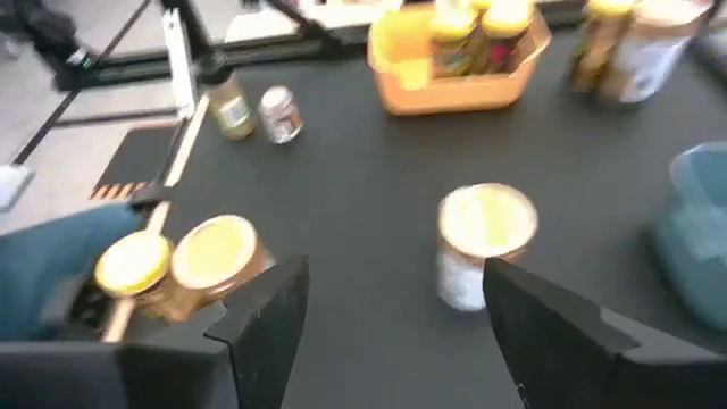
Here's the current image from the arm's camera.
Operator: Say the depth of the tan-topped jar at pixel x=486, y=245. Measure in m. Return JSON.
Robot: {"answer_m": 0.240}
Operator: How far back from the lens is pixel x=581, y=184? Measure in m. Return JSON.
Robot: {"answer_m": 0.392}
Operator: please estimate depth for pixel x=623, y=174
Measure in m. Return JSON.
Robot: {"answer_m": 0.392}
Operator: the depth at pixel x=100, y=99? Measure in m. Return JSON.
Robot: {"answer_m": 2.154}
